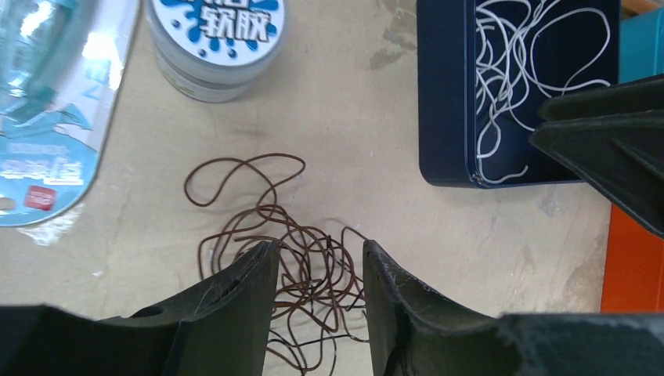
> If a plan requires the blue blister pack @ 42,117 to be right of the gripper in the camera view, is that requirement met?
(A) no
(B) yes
A
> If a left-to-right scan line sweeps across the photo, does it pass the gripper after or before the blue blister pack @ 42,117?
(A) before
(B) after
B
